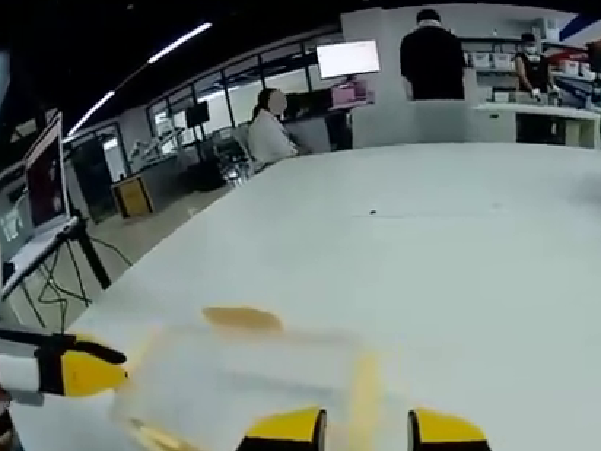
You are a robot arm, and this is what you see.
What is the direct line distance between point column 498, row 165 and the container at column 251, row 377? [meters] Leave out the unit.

0.71

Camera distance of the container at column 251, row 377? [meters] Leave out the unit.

0.25

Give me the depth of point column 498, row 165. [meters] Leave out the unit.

0.63

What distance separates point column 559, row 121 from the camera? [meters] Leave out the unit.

2.23

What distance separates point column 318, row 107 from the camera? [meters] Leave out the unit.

4.40

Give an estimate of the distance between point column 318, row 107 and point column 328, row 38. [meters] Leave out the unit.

1.19

